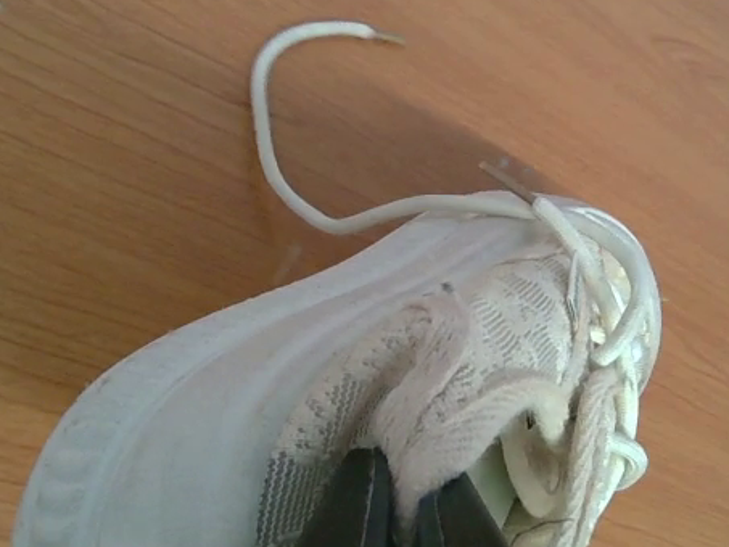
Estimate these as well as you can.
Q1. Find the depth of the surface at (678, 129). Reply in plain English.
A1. Measured from the camera, the surface at (678, 129) is 0.371 m away.

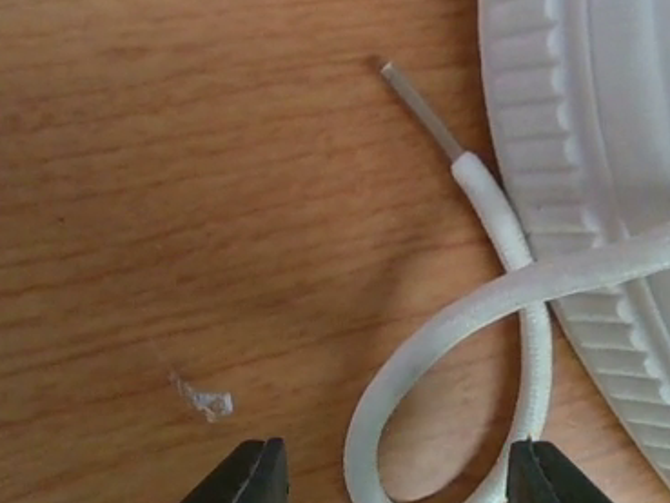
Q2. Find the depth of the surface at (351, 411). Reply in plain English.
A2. Measured from the camera, the surface at (351, 411) is 0.114 m away.

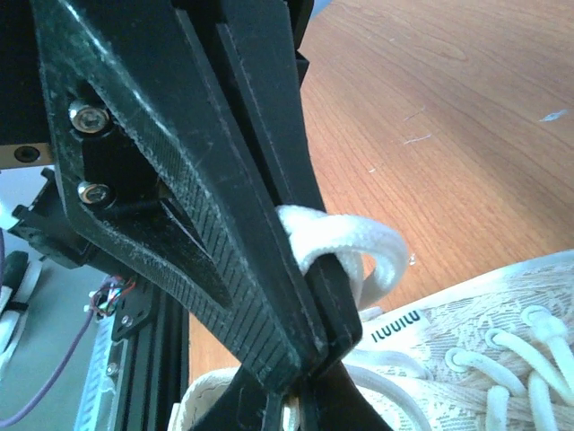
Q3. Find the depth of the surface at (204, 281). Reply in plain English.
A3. Measured from the camera, the surface at (204, 281) is 0.067 m away.

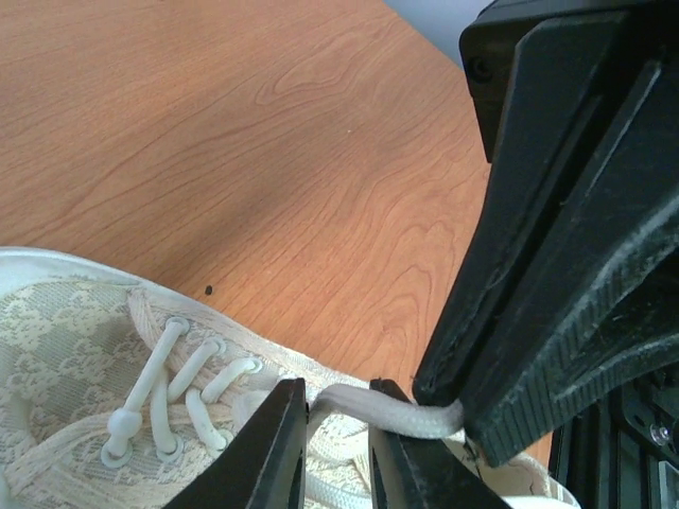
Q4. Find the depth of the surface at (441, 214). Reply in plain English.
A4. Measured from the camera, the surface at (441, 214) is 0.354 m away.

